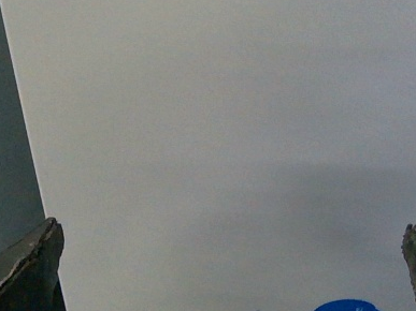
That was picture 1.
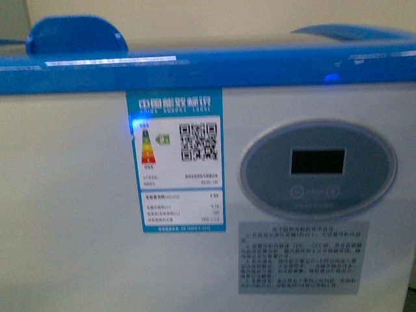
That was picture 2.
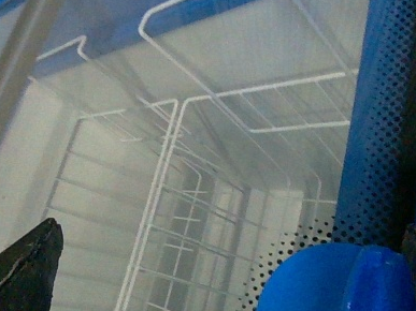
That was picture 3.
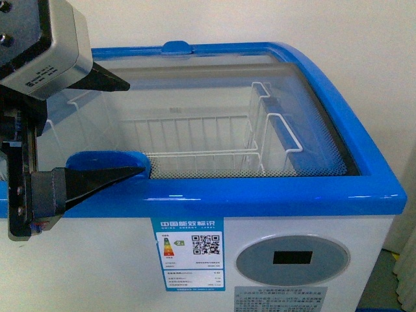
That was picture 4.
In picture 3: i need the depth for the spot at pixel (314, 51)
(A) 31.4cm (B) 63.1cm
(A)
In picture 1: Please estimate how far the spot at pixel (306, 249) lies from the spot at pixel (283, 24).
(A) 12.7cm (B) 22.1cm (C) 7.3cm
(A)
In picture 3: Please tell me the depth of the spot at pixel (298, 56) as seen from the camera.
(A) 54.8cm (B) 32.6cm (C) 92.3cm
(B)
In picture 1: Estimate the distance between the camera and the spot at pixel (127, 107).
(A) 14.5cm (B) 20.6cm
(B)
